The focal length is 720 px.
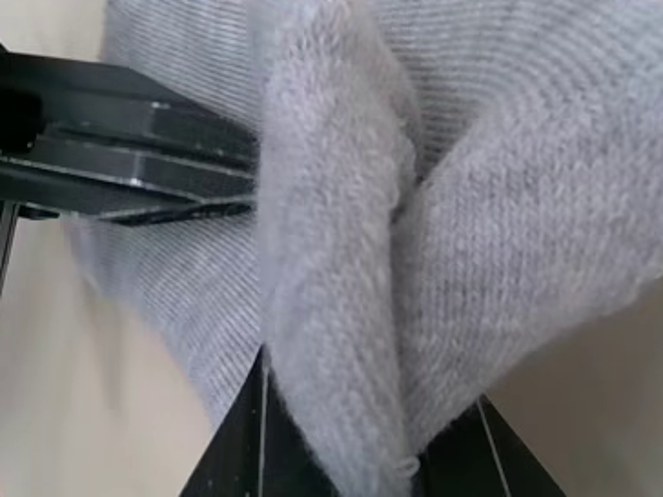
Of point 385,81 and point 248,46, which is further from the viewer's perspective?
point 248,46

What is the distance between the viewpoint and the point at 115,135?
134 millimetres

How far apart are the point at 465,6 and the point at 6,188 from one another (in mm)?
103

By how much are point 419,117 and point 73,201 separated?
3.19 inches

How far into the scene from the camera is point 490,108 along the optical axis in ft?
0.24

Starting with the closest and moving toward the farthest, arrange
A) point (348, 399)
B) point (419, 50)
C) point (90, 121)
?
1. point (348, 399)
2. point (419, 50)
3. point (90, 121)

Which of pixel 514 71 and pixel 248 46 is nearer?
pixel 514 71

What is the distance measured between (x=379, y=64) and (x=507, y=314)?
1.33 inches

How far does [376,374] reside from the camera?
6.1 cm

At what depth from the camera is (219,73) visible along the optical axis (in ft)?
0.41

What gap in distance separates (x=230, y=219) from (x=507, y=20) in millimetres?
68

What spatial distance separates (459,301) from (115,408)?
0.528 feet

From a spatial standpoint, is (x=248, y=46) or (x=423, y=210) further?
(x=248, y=46)

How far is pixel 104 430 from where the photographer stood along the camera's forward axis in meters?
0.21

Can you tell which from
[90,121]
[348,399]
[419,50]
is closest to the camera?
[348,399]

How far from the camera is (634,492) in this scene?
0.266 feet

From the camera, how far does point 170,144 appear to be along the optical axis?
13.0 cm

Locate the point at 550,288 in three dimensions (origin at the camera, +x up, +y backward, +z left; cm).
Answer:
(-0.4, -6.5, -2.0)

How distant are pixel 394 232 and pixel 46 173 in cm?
9.6

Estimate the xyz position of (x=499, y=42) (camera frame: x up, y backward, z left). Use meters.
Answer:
(0.022, -0.078, -0.018)

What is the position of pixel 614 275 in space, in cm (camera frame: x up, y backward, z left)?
(-0.3, -6.6, -2.6)

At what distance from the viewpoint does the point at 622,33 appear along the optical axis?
0.07 meters

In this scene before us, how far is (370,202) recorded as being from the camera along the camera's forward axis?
65mm
